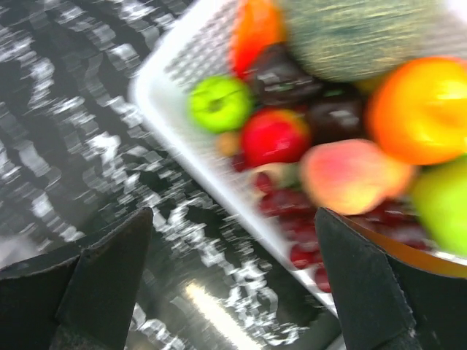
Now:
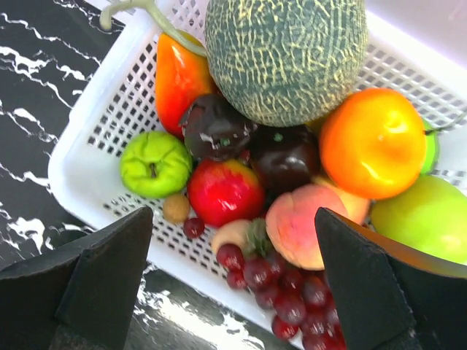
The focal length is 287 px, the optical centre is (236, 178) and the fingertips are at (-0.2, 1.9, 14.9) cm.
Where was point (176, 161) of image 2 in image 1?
[238, 101]
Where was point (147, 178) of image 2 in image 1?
[209, 111]
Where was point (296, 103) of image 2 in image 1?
[355, 49]
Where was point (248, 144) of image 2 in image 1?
[307, 96]
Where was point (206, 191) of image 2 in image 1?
[257, 132]
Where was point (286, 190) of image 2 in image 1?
[330, 141]
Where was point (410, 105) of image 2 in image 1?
out of view
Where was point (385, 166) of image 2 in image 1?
[434, 129]
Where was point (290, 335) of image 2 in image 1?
[304, 263]
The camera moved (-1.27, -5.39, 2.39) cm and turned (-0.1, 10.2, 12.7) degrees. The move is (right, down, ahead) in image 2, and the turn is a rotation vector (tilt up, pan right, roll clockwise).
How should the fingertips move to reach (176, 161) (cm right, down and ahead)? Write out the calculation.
In image 1: (238, 101)
Lens distortion: small
Corrected for the turn = (238, 101) rotated by (0.1, -10.2, -12.7) degrees = (169, 106)
Disparity in y = 106 - 161 = -55 px
Pixels from centre = 106 - 178 = -72 px
Depth = (focal length * move down - pixels from centre * move ahead) / disparity = (287 * (-5.39) - (-72) * 2.39) / (-55) = (-1546.93 - (-172.08)) / (-55) = -1374.85 / (-55) = 25.0 cm
Right of the camera = (x - centre x) * depth / focal length = (176 - 236) * 25.0 / 287 = -5.2 cm
Down from the camera = (y - centre y) * depth / focal length = (161 - 178) * 25.0 / 287 = -1.5 cm
From the fingertips = (right, down, depth) - fingertips = (-5.2, -1.5, 25.0) - (-0.2, 1.9, 14.9) = (-5.0, -3.4, 10.1) cm
Would the fingertips close on that exact spot? no
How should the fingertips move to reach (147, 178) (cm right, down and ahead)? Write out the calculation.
In image 1: (209, 111)
Lens distortion: small
Corrected for the turn = (209, 111) rotated by (0.1, -10.2, -12.7) degrees = (141, 122)
Disparity in y = 122 - 178 = -56 px
Pixels from centre = 122 - 178 = -56 px
Depth = (focal length * move down - pixels from centre * move ahead) / disparity = (287 * (-5.39) - (-56) * 2.39) / (-56) = (-1546.93 - (-133.84)) / (-56) = -1413.09 / (-56) = 25.2 cm
Right of the camera = (x - centre x) * depth / focal length = (147 - 236) * 25.2 / 287 = -7.8 cm
Down from the camera = (y - centre y) * depth / focal length = (178 - 178) * 25.2 / 287 = 0.0 cm
From the fingertips = (right, down, depth) - fingertips = (-7.8, 0.0, 25.2) - (-0.2, 1.9, 14.9) = (-7.6, -1.9, 10.3) cm
Would the fingertips close on that exact spot? no
